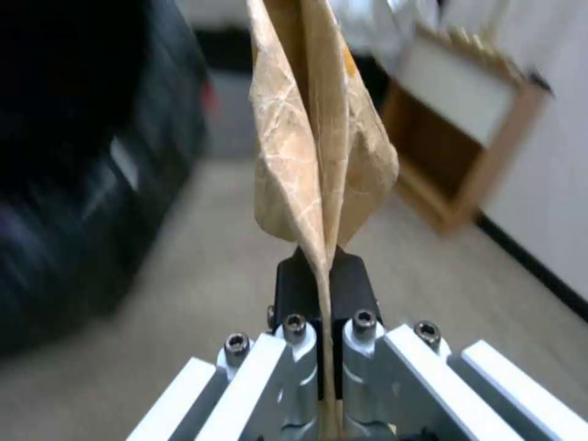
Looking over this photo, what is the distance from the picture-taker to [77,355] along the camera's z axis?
413 mm

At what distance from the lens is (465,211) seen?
1109 millimetres

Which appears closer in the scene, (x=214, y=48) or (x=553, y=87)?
(x=214, y=48)

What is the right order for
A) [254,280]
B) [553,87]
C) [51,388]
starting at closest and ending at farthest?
[51,388]
[254,280]
[553,87]

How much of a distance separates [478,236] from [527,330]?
1.162ft

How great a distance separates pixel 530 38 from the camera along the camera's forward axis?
105.8 cm

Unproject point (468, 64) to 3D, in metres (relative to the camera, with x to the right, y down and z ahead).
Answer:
(0.530, -0.344, 0.907)

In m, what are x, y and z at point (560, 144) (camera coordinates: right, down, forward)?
(0.912, -0.184, 1.024)

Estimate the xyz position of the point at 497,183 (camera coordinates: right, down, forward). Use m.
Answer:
(0.794, -0.095, 1.169)

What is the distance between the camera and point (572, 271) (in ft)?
3.376

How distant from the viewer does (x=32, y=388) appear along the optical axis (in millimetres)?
371

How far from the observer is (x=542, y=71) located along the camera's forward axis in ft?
3.411

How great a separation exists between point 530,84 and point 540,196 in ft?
1.198

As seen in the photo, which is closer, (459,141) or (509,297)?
(509,297)

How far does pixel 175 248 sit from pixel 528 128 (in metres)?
1.220

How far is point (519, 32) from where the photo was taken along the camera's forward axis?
1.078 m

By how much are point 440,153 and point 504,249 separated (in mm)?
368

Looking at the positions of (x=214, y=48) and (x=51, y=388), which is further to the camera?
(x=214, y=48)

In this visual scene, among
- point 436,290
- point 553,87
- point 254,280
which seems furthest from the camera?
point 553,87

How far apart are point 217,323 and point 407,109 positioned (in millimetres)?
1041

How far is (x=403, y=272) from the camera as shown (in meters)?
0.820

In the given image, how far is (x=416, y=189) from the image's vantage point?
3.594 feet

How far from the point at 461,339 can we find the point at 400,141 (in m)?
0.738
